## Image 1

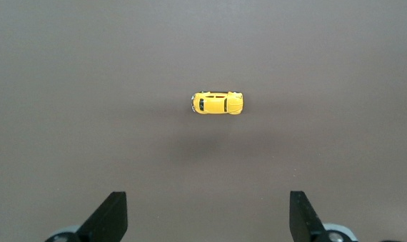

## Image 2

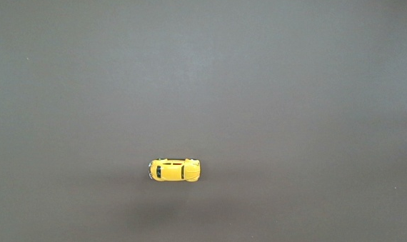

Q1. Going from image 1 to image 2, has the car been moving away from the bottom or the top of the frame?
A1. The top.

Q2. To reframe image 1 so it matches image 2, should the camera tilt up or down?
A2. Up.

